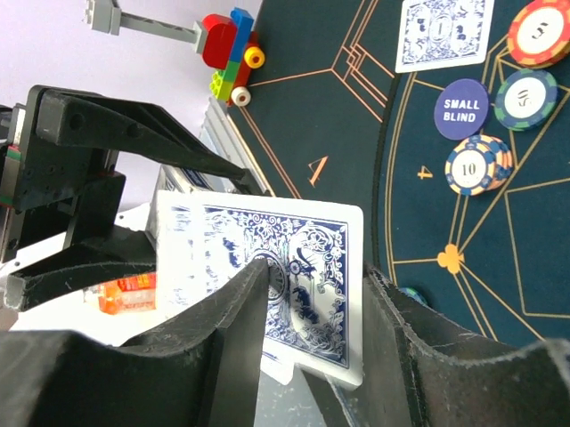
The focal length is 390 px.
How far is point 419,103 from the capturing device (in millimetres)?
332

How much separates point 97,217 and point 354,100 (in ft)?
0.909

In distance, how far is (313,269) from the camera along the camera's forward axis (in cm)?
13.6

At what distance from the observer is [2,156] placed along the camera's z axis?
0.189 m

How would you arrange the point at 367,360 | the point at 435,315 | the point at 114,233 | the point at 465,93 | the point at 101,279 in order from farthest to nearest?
1. the point at 465,93
2. the point at 114,233
3. the point at 101,279
4. the point at 367,360
5. the point at 435,315

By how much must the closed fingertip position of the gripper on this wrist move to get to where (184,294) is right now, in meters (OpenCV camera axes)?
(-0.056, 0.010, 0.038)

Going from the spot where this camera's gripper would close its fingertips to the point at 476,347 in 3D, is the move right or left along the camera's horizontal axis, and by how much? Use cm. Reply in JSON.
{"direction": "right", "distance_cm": 2.4}

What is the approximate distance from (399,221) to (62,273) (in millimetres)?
267

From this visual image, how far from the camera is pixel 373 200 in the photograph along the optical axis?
1.252 feet

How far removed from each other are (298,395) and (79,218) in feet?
1.256

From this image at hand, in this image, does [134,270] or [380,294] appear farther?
[134,270]

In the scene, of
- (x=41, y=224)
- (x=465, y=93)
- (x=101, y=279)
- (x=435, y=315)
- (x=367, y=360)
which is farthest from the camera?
(x=465, y=93)

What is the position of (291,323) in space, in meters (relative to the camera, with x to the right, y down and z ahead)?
(0.003, 0.041, 0.144)

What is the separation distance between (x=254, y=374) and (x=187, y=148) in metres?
0.175

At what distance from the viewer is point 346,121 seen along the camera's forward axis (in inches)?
16.58

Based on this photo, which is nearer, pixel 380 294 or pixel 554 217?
pixel 380 294

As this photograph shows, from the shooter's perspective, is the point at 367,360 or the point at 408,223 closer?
the point at 367,360

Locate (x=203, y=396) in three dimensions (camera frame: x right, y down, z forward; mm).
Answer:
(-13, 29, 62)

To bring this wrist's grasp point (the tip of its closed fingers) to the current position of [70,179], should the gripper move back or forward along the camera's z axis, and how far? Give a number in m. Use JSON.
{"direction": "forward", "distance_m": 0.073}

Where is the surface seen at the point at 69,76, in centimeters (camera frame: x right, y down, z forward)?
(-32.1, -20.6, 60.3)

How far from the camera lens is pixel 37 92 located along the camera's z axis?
0.586 ft

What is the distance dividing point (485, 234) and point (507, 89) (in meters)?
0.106

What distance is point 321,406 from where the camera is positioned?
0.464m

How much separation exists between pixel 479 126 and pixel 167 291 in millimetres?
245

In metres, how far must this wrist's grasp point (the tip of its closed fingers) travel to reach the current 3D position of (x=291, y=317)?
0.013

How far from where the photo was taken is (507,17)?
26.5 centimetres

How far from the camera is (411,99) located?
34.1 centimetres
